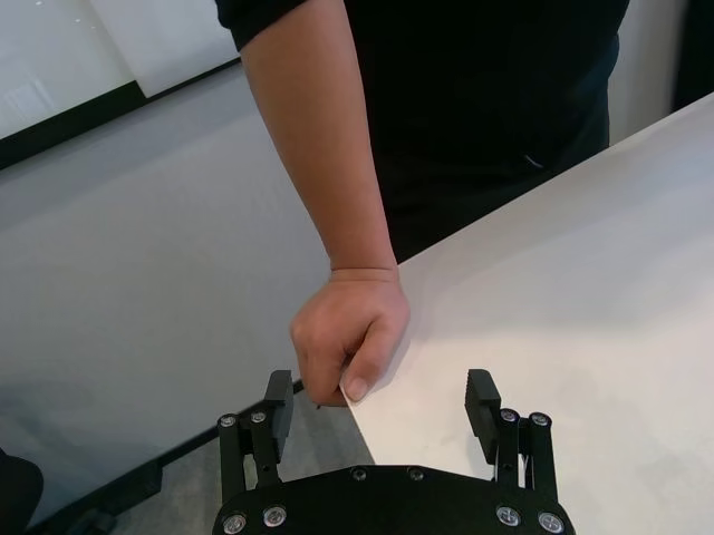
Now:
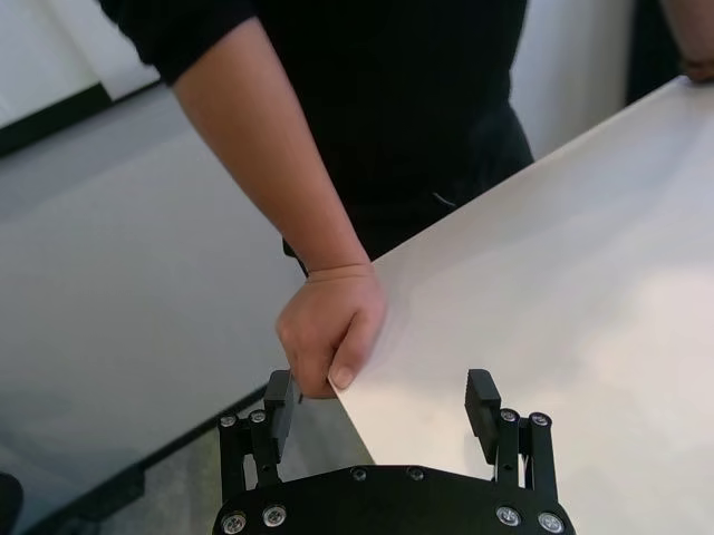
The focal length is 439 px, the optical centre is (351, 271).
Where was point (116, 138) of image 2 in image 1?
[148, 136]
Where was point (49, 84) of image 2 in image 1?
[87, 81]
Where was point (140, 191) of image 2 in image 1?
[169, 188]
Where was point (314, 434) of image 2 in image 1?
[331, 441]
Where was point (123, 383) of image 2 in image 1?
[145, 379]
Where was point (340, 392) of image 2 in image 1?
[353, 404]
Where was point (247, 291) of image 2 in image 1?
[270, 293]
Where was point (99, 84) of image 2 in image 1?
[135, 83]
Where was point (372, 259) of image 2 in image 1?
[399, 261]
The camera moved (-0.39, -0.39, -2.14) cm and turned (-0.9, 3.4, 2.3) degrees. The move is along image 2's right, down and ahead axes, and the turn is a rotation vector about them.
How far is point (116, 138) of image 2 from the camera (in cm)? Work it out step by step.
In image 1: (148, 136)
Lens distortion: small
Without the rotation = (148, 136) rotated by (0.9, -3.4, -2.3) degrees = (109, 133)
Disparity in x = 109 - 116 = -7 px, too small to triangulate
Depth ~ 105.0 cm
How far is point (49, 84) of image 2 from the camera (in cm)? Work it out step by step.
In image 1: (87, 81)
Lens distortion: small
Without the rotation = (87, 81) rotated by (0.9, -3.4, -2.3) degrees = (40, 77)
Disparity in x = 40 - 49 = -9 px, too small to triangulate
Depth ~ 95.7 cm
